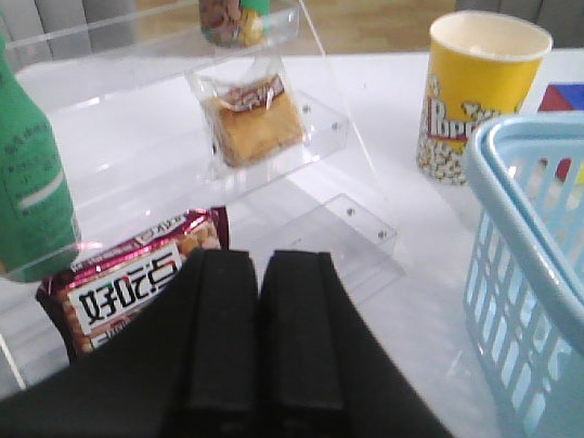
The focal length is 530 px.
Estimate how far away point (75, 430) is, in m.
0.060
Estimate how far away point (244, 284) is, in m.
0.101
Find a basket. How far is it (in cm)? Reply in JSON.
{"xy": [536, 169], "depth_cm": 41.9}
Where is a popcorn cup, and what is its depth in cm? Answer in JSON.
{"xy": [503, 59], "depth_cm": 50.9}
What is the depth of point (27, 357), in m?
0.452
